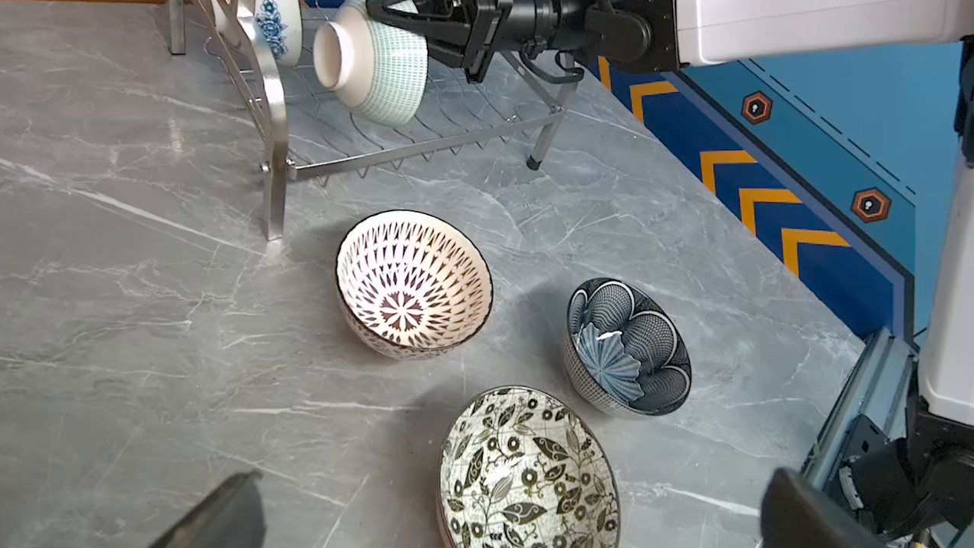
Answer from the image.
The sideways direction that takes the gripper toward the lattice bowl located at (412, 267) is left.
Going from the black-and-white leaf-patterned bowl located at (529, 497) to the lattice bowl located at (412, 267) in camera left/right, up/down and forward/back terms: 0.092 meters to the left, 0.136 meters up and 0.068 meters forward.
